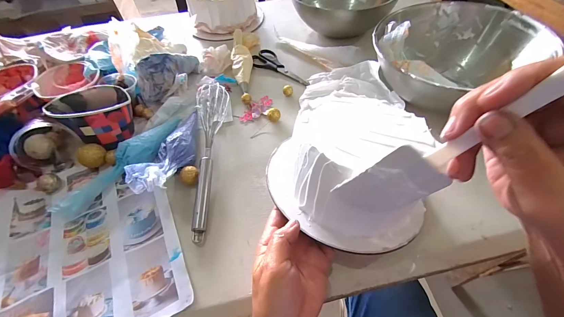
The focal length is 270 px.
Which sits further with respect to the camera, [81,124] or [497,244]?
[81,124]

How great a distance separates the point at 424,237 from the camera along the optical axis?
1.030 feet

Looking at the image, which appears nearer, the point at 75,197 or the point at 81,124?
the point at 75,197

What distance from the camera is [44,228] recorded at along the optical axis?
1.149 ft

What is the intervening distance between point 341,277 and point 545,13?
600 millimetres

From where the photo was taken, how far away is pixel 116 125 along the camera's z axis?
40.8cm

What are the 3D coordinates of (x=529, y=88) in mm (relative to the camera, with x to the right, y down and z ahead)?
(132, -38, 144)

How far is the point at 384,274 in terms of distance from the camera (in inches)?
11.85

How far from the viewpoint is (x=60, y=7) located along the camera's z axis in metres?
1.684

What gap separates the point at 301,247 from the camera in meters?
0.290

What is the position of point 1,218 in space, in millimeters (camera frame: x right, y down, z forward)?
(-380, 81, 357)

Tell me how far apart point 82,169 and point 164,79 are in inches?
7.99

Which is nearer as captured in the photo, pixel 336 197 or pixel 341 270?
pixel 336 197

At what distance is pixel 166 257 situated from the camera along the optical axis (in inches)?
12.55

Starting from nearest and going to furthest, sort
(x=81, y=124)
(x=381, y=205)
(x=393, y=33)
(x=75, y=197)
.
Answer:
(x=381, y=205) < (x=75, y=197) < (x=81, y=124) < (x=393, y=33)

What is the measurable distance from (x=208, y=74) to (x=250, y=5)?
0.723ft

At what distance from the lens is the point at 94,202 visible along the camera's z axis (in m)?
0.367

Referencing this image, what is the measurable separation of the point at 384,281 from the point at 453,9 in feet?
1.561

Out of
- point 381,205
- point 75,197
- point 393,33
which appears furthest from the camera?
point 393,33

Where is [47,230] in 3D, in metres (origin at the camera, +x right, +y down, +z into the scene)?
(-0.309, 0.095, 0.348)

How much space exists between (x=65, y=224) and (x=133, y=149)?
128 millimetres

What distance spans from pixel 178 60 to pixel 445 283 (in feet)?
3.534

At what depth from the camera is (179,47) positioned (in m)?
0.574
